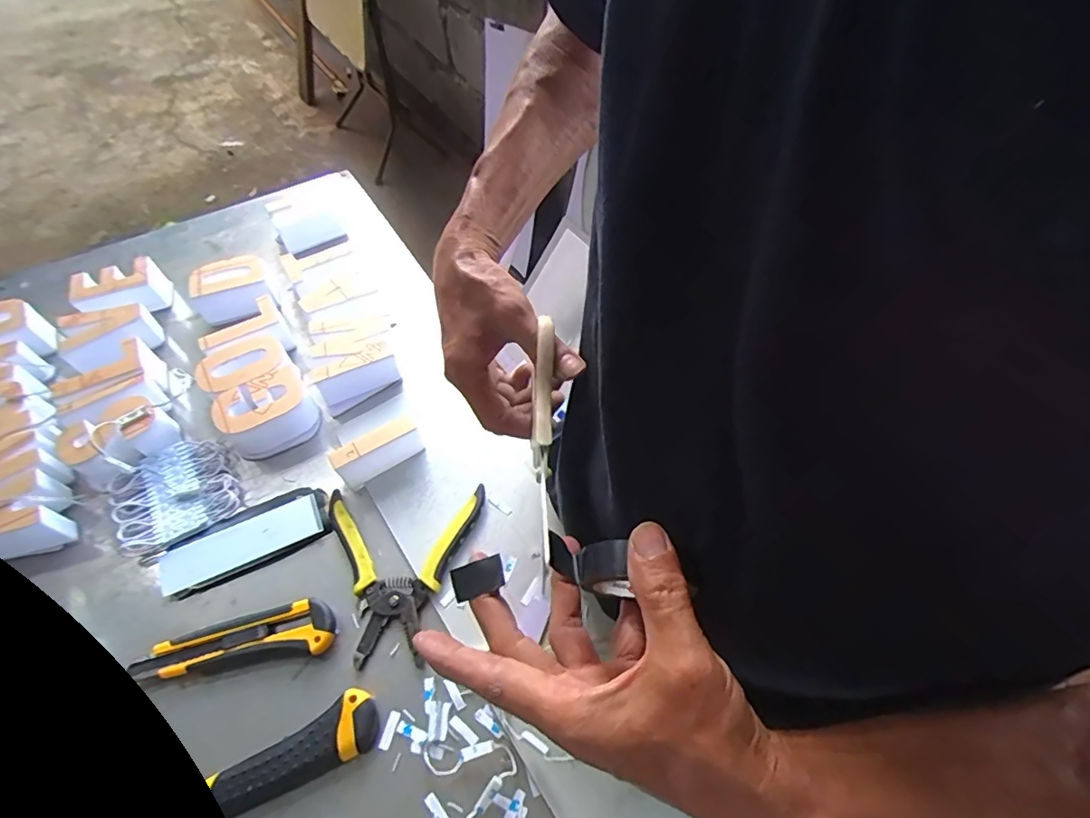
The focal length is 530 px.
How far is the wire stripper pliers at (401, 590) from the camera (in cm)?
46.2
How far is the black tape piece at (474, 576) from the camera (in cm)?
28.6
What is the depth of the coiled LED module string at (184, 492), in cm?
50.6
